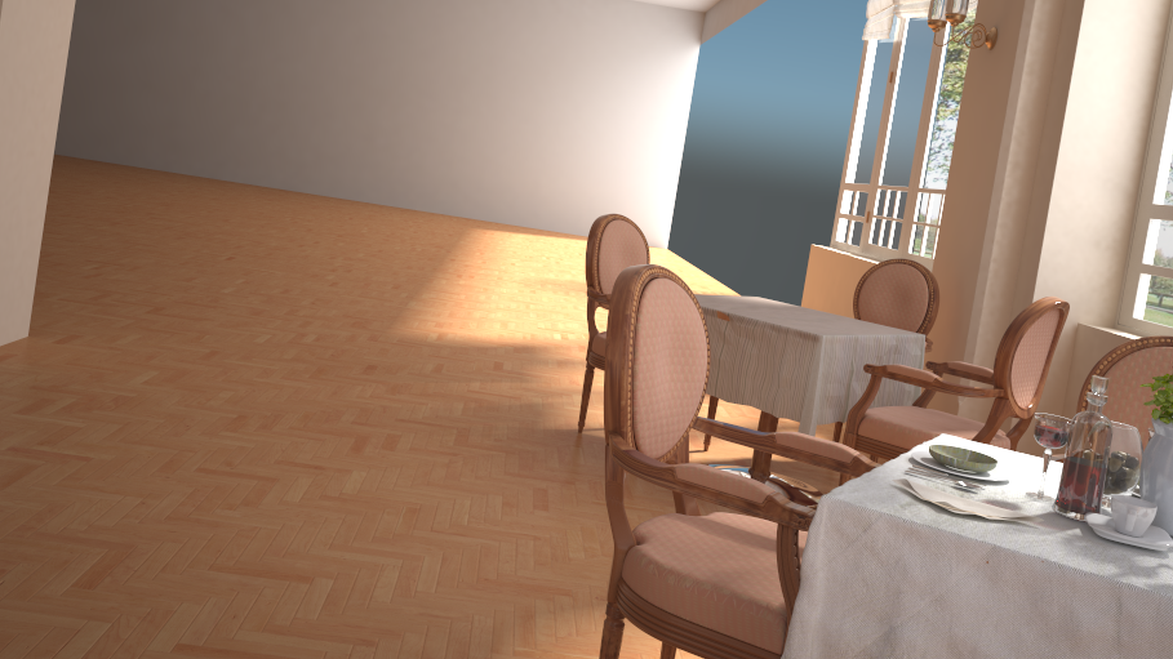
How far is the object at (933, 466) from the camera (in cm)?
202.2
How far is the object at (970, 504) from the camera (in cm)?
173.5
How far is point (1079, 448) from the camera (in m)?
1.764
